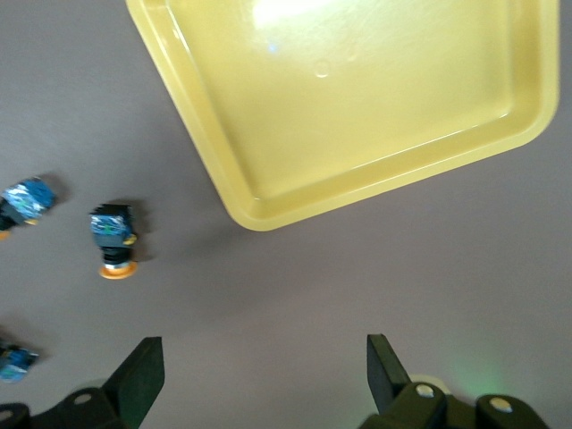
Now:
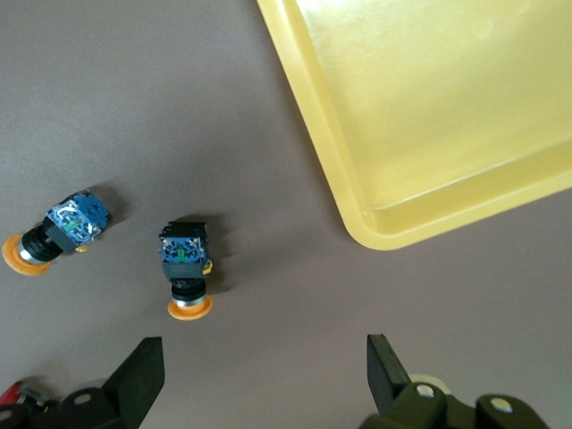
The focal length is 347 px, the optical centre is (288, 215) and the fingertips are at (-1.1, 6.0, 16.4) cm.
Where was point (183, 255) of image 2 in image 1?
[109, 229]
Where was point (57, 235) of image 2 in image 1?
[10, 210]
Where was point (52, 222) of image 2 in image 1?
[5, 201]
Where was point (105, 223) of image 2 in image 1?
[50, 203]
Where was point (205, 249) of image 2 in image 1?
[129, 226]
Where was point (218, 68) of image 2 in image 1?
[130, 91]
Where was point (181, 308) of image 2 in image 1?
[110, 270]
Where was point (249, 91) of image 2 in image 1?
[153, 109]
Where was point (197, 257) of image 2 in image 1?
[119, 231]
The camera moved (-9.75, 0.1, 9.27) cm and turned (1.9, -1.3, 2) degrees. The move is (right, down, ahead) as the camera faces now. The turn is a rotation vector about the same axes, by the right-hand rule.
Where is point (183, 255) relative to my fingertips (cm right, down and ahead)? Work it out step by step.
In image 1: (109, 229)
Lens distortion: small
Corrected for the turn = (109, 229) rotated by (-1.9, 1.3, -2) degrees = (119, 246)
Disparity in x = 119 - 183 = -64 px
Pixels from centre = 119 - 288 = -169 px
Depth = (focal length · move right - pixels from centre · move ahead) / disparity = (347 · (-9.75) - (-169) · 9.27) / (-64) = (-3383.25 - (-1566.63)) / (-64) = -1816.62 / (-64) = 28.4 cm
Right of the camera = (x - centre x) · depth / focal length = (183 - 288) · 28.4 / 347 = -8.6 cm
Down from the camera = (y - centre y) · depth / focal length = (255 - 215) · 28.4 / 347 = 3.3 cm
From the fingertips = (right, down, depth) - fingertips = (-8.6, 3.3, 28.4) - (-1.1, 6.0, 16.4) = (-7.5, -2.7, 12.0) cm
If I closed now, would that point be between the fingertips? no
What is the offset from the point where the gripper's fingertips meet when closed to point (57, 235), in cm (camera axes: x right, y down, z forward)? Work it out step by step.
In image 1: (10, 210)
Lens distortion: small
Corrected for the turn = (10, 210) rotated by (-1.9, 1.3, -2) degrees = (23, 231)
Disparity in x = 23 - 57 = -34 px
Pixels from centre = 23 - 288 = -265 px
Depth = (focal length · move right - pixels from centre · move ahead) / disparity = (347 · (-9.75) - (-265) · 9.27) / (-34) = (-3383.25 - (-2456.55)) / (-34) = -926.7 / (-34) = 27.3 cm
Right of the camera ≈ -18.3 cm
Down from the camera ≈ 1.5 cm
From the fingertips = (right, down, depth) - fingertips = (-18.3, 1.5, 27.3) - (-1.1, 6.0, 16.4) = (-17.2, -4.5, 10.9) cm
If I closed now, would that point be between the fingertips? no
